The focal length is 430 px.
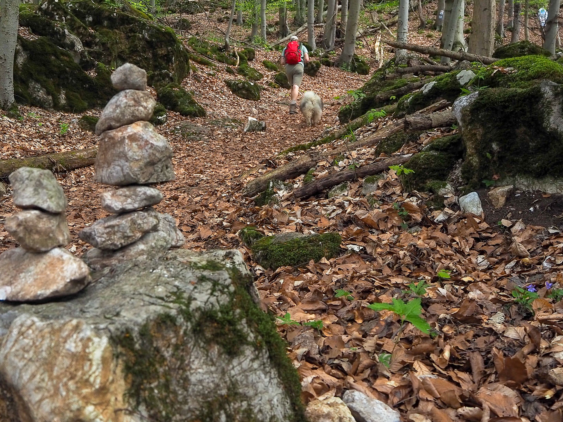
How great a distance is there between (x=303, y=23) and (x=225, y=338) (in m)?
30.2

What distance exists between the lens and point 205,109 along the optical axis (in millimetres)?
14198

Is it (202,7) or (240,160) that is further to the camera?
(202,7)

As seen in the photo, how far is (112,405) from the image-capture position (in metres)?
1.84

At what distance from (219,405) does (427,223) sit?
4004mm

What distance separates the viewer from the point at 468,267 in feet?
15.3

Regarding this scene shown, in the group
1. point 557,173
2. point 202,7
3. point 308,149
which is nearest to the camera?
point 557,173

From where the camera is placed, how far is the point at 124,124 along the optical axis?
3.16 m

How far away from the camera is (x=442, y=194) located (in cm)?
585

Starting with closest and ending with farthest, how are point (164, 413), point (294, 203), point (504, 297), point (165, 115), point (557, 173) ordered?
1. point (164, 413)
2. point (504, 297)
3. point (557, 173)
4. point (294, 203)
5. point (165, 115)

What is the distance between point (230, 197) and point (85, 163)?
4.10 metres

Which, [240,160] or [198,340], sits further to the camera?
[240,160]

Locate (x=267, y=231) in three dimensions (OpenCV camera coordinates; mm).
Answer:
(-208, 282, 6109)

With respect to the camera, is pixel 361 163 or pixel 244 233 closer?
pixel 244 233

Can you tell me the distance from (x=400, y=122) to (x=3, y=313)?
23.3 ft

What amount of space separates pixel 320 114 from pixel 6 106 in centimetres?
843

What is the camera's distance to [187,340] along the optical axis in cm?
224

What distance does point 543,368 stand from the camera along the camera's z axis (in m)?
3.15

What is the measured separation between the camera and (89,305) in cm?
229

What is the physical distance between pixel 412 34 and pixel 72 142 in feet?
79.7

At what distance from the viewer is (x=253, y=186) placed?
300 inches

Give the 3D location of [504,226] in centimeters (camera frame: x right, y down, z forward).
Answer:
(250, 17, 512)

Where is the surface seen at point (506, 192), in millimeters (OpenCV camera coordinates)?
(2709, -225, 5505)
